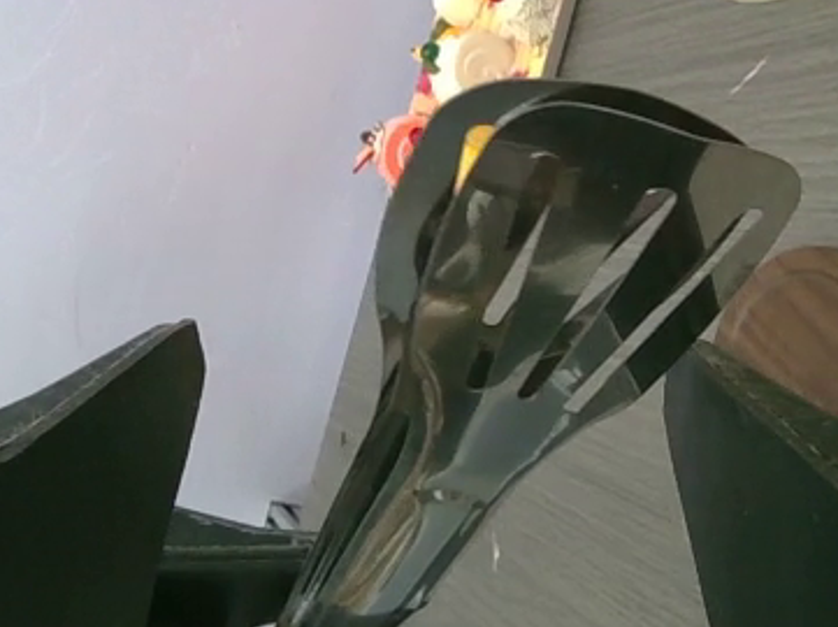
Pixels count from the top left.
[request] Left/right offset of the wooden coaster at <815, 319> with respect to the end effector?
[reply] 146 mm to the right
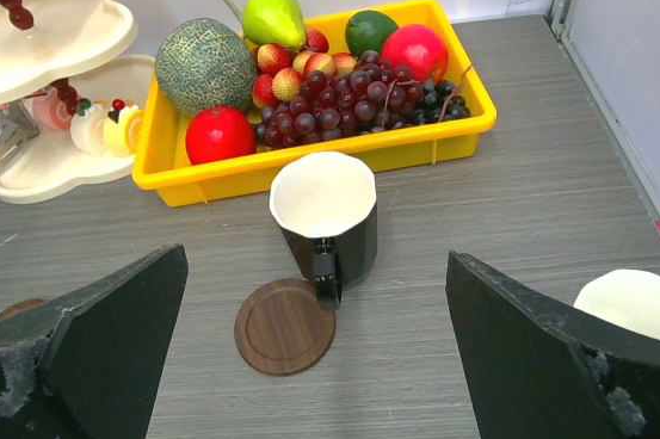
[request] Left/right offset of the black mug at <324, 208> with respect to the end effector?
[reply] 4 mm to the right
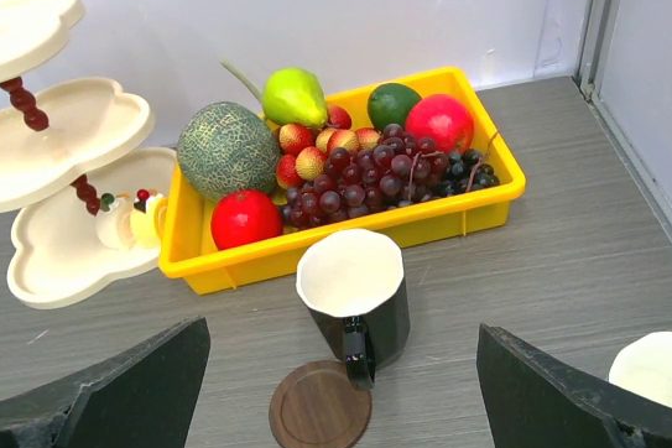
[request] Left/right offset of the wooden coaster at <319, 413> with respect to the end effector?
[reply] 22 mm to the left
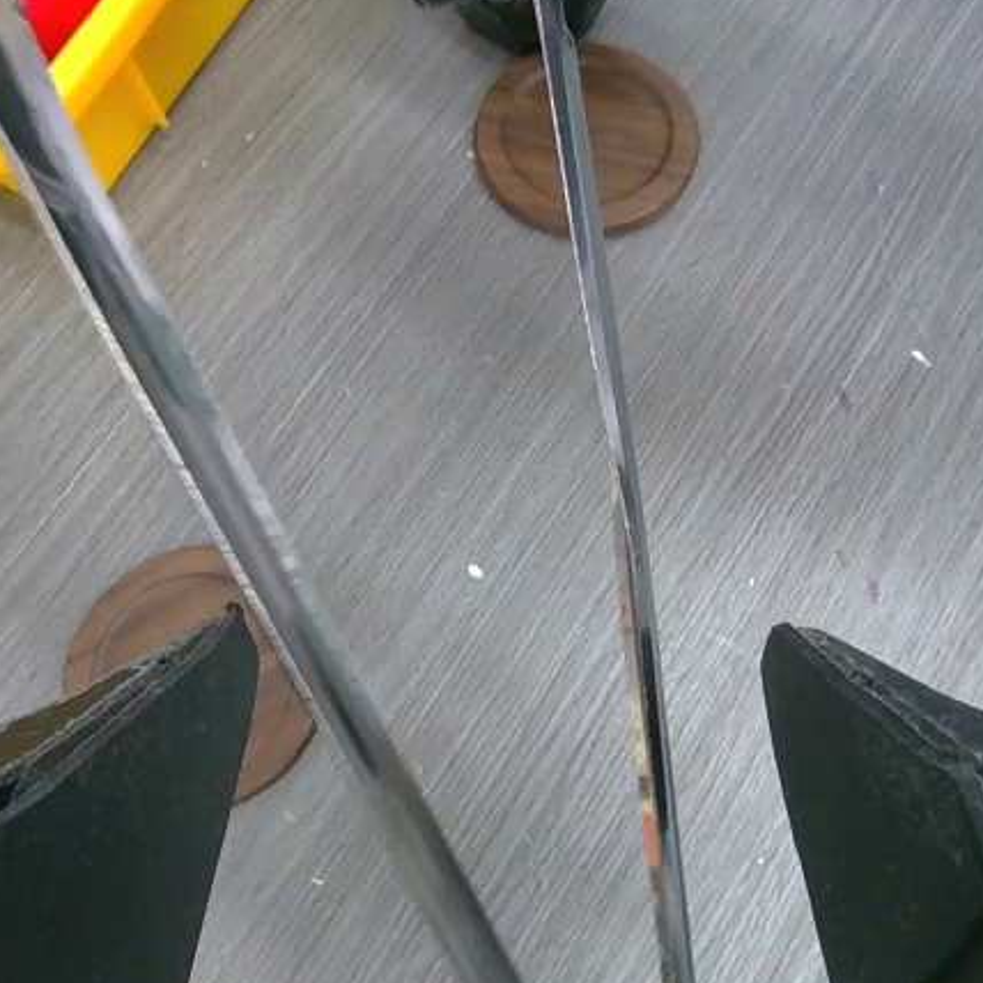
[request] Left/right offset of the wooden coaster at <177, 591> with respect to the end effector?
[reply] 118 mm to the left
